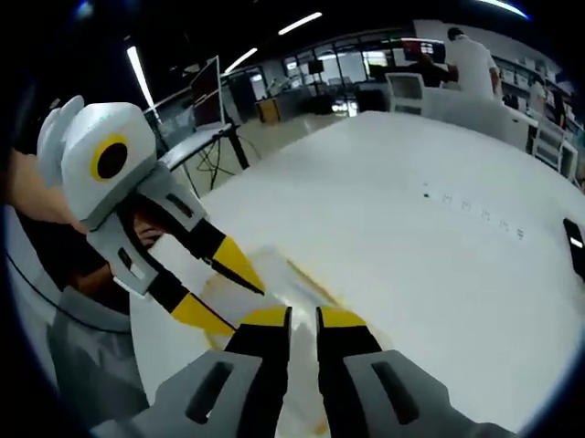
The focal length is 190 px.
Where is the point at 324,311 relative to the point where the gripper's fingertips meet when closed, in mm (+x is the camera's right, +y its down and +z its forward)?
(2, -5, -27)

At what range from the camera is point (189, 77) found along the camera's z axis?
3390 millimetres

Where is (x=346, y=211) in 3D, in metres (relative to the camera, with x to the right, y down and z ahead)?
(0.079, -0.018, 0.323)

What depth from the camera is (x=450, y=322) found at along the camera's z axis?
0.144m

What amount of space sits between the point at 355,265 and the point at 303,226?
0.114 meters

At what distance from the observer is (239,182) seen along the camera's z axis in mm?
523

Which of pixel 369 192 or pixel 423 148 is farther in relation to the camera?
pixel 423 148

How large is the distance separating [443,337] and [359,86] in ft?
15.734

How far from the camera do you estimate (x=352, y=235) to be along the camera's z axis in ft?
0.918

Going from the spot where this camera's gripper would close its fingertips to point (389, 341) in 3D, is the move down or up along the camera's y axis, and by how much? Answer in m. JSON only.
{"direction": "down", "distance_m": 0.069}

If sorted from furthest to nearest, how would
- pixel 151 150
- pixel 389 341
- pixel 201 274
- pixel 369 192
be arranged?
pixel 369 192 → pixel 201 274 → pixel 389 341 → pixel 151 150

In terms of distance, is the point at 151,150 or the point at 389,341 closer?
the point at 151,150

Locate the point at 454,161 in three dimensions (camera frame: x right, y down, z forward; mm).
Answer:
(387, -151, 355)

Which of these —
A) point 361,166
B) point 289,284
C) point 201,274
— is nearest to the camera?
point 289,284

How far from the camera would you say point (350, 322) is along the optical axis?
0.085 metres

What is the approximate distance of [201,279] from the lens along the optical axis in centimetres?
28.7

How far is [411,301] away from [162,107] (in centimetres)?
556.2

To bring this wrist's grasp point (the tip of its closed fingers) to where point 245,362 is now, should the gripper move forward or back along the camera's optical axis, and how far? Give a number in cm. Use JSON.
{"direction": "back", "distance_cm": 7.6}

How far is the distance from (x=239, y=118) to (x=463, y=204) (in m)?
5.278

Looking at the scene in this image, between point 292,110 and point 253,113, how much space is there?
3.592 feet

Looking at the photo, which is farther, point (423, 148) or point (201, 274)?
point (423, 148)

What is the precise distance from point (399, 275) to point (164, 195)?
0.843 feet

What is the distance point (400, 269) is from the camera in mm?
216

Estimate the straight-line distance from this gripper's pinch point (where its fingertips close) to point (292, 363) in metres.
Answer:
0.105

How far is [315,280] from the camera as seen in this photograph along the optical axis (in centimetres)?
24.0

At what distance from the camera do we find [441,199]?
0.282 metres

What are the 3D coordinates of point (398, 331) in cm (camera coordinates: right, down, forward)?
(10.3, 11.6, 16.2)
